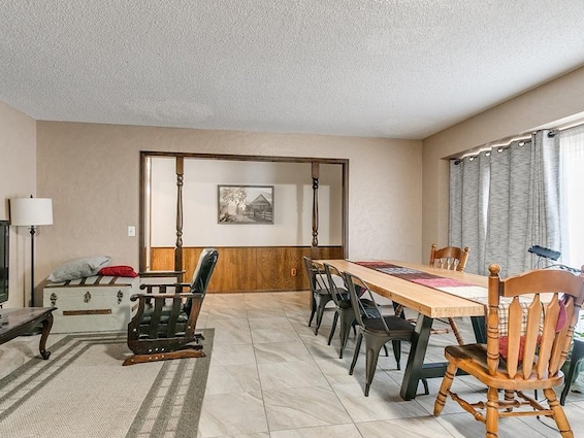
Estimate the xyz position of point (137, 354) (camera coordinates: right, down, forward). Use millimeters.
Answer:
(-1280, 1121, 2711)

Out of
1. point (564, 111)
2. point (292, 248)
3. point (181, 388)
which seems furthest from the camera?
point (292, 248)

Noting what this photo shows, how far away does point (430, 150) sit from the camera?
15.7 ft

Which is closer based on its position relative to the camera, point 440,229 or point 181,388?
point 181,388

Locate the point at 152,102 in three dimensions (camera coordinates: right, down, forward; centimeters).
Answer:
(-144, -120, 344)

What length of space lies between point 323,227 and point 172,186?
2716mm

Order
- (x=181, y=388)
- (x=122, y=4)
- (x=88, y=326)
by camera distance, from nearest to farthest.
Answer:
(x=122, y=4) < (x=181, y=388) < (x=88, y=326)

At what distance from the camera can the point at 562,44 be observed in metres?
2.34

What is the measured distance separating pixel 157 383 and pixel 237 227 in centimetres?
364

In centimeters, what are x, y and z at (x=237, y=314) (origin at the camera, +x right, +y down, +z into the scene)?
(-71, 125, 430)

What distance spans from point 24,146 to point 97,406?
325cm

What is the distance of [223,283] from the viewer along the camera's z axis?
5655mm

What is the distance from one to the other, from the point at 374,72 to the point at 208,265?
2097mm

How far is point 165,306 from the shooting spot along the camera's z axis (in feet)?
10.2

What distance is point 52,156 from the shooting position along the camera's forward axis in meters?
4.07

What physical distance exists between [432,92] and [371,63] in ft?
3.02

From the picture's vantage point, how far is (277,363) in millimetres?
2723

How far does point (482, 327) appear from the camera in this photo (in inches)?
96.6

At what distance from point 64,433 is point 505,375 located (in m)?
2.28

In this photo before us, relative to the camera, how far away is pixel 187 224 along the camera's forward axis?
18.6 feet

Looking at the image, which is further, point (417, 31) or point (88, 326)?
point (88, 326)

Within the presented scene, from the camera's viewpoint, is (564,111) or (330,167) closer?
(564,111)

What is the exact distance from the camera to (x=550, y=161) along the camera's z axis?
124 inches
